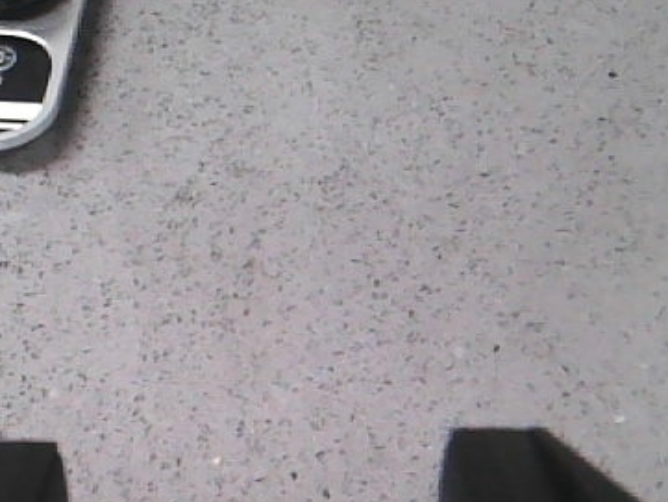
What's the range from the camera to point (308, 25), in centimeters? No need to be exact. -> 36 cm
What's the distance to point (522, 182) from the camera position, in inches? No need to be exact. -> 13 in
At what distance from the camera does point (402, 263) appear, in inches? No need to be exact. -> 12 in
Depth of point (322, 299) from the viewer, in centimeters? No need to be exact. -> 29 cm
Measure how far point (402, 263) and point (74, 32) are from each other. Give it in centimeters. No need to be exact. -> 14 cm
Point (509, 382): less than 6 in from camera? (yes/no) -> no
